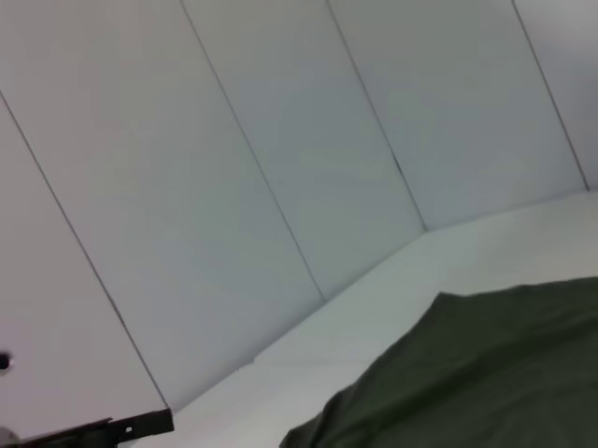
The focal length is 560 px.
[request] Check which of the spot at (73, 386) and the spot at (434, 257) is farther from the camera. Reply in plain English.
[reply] That's the spot at (434, 257).
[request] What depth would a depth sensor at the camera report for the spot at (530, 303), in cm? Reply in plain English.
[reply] The spot at (530, 303) sits about 71.5cm away.
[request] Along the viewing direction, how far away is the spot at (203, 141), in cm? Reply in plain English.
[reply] About 108.5cm from the camera.
